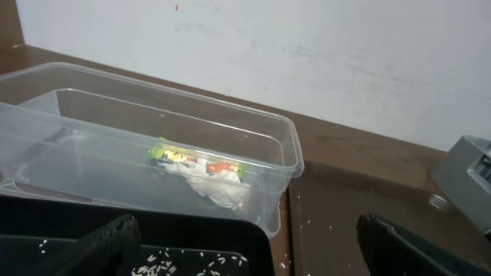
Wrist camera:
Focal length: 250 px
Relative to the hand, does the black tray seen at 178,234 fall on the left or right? Confirmed: left.
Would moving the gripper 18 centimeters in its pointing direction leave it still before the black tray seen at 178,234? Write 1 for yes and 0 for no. 0
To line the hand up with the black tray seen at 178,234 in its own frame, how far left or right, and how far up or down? It's 6.7 centimeters to the left and 12.1 centimeters down.
